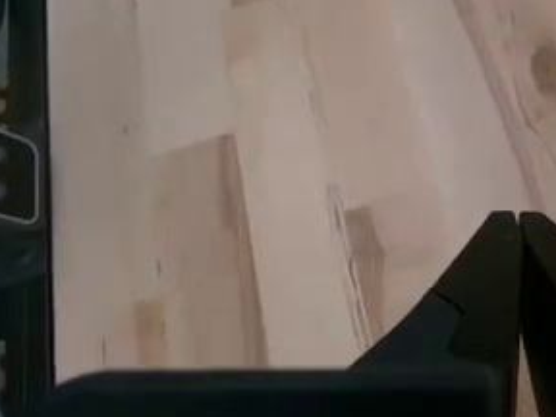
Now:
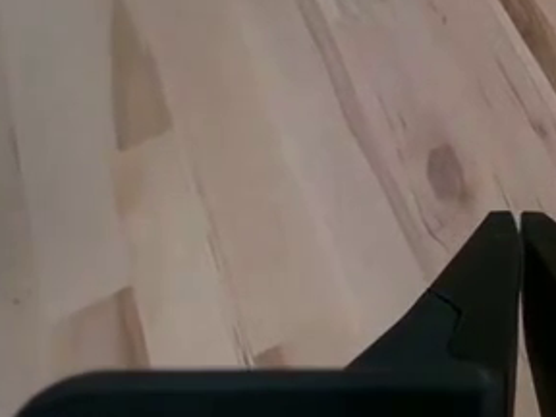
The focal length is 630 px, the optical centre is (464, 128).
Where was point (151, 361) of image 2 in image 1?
[247, 206]
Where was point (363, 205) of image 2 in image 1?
[464, 89]
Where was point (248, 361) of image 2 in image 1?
[338, 216]
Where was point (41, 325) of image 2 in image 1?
[146, 155]
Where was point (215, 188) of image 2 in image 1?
[321, 53]
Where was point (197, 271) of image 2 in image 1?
[297, 127]
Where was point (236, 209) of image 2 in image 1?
[340, 76]
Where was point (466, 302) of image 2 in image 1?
on the gripper
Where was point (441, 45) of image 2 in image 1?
out of view
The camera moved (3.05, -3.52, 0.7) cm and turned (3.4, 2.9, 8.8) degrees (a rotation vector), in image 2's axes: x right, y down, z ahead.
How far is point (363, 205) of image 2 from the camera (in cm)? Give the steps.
Match in image 1: (464, 89)
Lens distortion: small
With the camera's turn undone = (464, 89) rotated by (-3.4, -2.9, -8.8) degrees = (429, 129)
Parallax in y = 129 - 205 = -76 px
Pixels from centre = 129 - 128 = 1 px
Depth = (focal length · move down - pixels from centre · move ahead) / parallax = (630 · (-3.52) - 1 · 0.7) / (-76) = (-2217.6 - 0.7) / (-76) = -2218.3 / (-76) = 29.2 cm
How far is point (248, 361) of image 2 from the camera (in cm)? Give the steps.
Match in image 1: (338, 216)
Lens distortion: small
With the camera's turn undone = (338, 216) rotated by (-3.4, -2.9, -8.8) degrees = (321, 277)
Parallax in y = 277 - 361 = -84 px
Pixels from centre = 277 - 128 = 149 px
Depth = (focal length · move down - pixels from centre · move ahead) / parallax = (630 · (-3.52) - 149 · 0.7) / (-84) = (-2217.6 - 104.3) / (-84) = -2321.9 / (-84) = 27.6 cm
